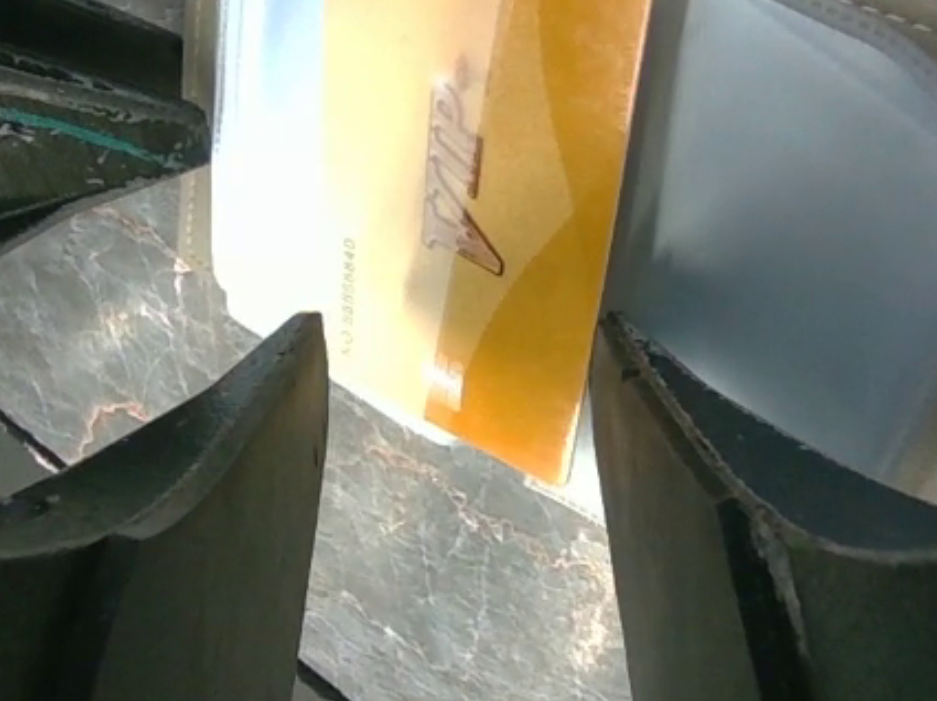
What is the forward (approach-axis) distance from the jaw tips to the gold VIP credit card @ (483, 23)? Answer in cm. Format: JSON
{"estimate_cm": 2.7}
